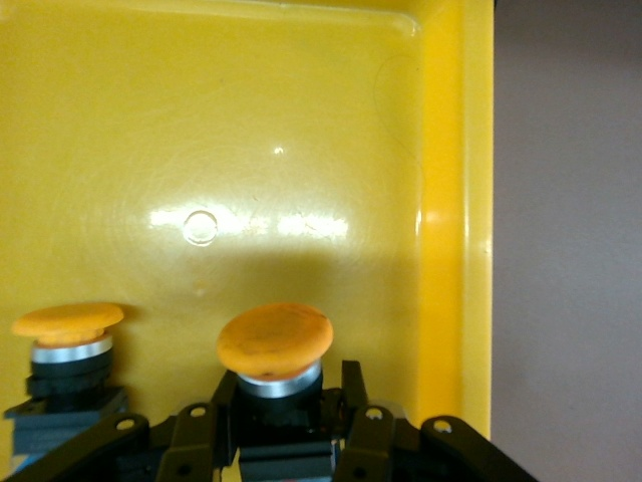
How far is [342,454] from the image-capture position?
0.306 ft

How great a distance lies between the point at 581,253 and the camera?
21.1 cm

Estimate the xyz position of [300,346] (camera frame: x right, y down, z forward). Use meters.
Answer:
(-0.008, 0.035, 0.130)

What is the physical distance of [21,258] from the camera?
0.175 metres

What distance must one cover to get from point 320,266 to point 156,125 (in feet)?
0.339

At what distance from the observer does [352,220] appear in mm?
194

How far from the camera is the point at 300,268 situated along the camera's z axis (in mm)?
190

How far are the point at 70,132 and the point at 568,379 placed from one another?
0.921 ft

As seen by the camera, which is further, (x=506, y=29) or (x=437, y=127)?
(x=506, y=29)

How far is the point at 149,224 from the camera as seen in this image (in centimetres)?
18.2

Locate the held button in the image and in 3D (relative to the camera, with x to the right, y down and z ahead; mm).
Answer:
[276,342], at (-16, 34, 132)

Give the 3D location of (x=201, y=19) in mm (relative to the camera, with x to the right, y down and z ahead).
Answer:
(-59, -108, 187)

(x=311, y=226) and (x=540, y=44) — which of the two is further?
(x=540, y=44)

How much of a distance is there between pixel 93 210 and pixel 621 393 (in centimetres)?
29.0

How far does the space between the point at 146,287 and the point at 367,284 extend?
0.347 ft

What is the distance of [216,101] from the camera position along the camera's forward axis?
7.36 inches

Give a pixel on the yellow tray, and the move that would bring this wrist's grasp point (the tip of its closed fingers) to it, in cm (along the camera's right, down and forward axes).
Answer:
(446, 201), offset (6.9, -7.9, 2.0)

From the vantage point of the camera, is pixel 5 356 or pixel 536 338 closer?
pixel 5 356

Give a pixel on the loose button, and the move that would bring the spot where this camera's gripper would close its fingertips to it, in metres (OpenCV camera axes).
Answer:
(65, 342), offset (-0.094, -0.019, -0.008)

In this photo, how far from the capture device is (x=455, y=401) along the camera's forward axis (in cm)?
17.6
